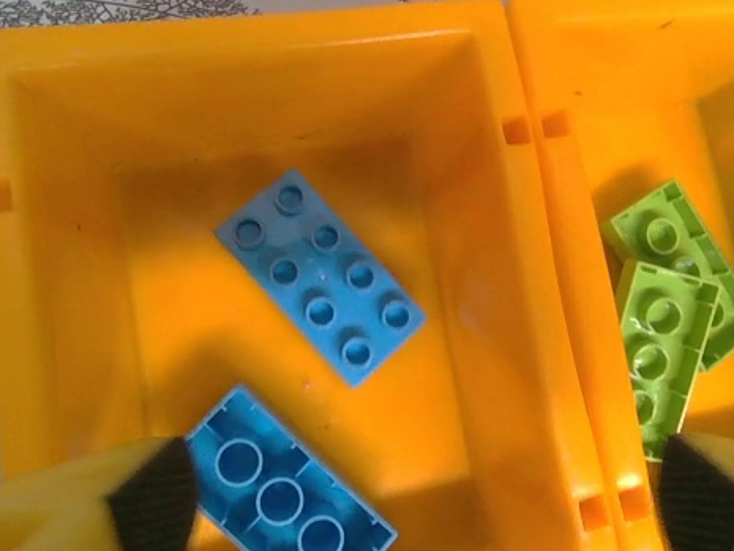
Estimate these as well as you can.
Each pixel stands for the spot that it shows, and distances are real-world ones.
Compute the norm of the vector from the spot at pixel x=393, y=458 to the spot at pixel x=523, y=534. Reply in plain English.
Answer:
5.2 cm
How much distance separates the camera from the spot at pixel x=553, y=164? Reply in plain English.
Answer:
That's 14.1 cm.
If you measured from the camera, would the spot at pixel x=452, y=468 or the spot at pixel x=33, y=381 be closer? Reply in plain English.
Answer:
That would be the spot at pixel x=33, y=381.
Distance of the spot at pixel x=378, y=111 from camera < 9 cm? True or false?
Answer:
False
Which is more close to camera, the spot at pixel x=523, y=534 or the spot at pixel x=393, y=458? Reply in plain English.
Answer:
The nearer one is the spot at pixel x=523, y=534.
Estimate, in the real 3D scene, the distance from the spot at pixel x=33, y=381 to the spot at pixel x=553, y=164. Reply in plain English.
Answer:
Looks like 11.8 cm.
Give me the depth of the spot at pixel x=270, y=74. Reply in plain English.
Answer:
I'd say 14.7 cm.
